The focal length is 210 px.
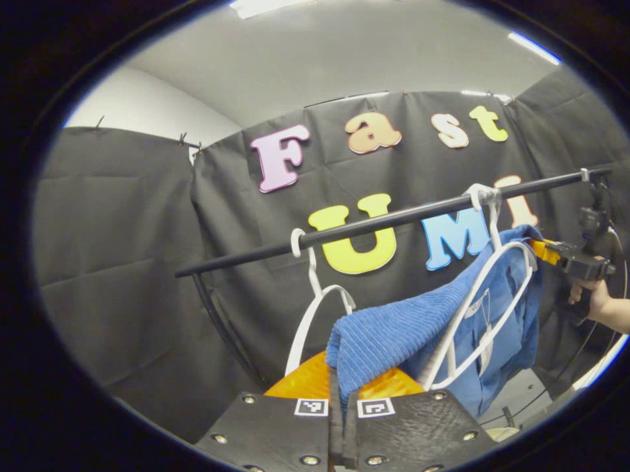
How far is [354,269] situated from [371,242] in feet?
0.485

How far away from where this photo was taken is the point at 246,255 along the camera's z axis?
299 millimetres

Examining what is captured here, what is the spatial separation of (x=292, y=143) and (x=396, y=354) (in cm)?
104.0

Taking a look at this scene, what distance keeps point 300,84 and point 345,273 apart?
227.7cm

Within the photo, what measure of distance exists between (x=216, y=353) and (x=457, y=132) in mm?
1717

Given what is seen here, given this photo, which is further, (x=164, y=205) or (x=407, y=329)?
(x=164, y=205)

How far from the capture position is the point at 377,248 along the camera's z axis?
836 millimetres

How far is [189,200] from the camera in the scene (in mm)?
973

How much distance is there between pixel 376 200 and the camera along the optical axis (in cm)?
85.3

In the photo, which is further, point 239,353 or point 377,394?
point 239,353

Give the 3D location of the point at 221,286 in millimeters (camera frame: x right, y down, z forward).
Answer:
(-457, 268, 914)

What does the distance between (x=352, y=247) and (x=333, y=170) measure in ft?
1.324

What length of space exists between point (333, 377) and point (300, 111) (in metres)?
1.219

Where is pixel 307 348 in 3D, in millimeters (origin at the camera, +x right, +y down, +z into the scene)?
(-50, 568, 812)

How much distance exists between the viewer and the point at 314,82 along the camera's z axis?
5.600ft

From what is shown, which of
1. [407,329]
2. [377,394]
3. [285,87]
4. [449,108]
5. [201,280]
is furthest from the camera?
[285,87]

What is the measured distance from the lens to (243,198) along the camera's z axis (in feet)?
3.142

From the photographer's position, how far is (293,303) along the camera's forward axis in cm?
84.9

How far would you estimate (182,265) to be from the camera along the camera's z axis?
2.657 feet

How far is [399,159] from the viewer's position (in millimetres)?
862

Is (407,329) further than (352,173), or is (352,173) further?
(352,173)

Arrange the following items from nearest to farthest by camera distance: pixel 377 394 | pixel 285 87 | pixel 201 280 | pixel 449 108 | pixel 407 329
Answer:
pixel 377 394
pixel 407 329
pixel 201 280
pixel 449 108
pixel 285 87

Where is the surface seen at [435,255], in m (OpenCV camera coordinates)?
(0.533, 0.101, 0.818)
